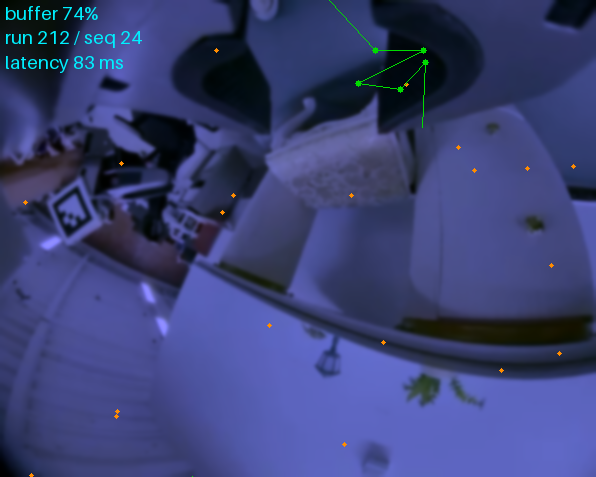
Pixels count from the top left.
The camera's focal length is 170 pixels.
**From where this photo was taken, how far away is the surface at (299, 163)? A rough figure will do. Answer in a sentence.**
I'd say 42 centimeters.

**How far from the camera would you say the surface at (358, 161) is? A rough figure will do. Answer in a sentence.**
It's 35 centimeters away.

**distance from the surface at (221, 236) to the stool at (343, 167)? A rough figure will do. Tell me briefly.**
Estimated: 158 centimeters.

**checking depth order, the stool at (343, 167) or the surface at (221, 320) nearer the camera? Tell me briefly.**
Closer: the stool at (343, 167)

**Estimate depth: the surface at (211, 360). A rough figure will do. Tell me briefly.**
Somewhere near 106 centimeters.

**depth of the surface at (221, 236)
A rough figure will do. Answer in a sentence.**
The depth is 169 centimeters.

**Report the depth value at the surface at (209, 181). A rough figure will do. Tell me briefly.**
Around 147 centimeters.

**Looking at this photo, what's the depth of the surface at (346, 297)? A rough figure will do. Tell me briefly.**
77 centimeters or so.

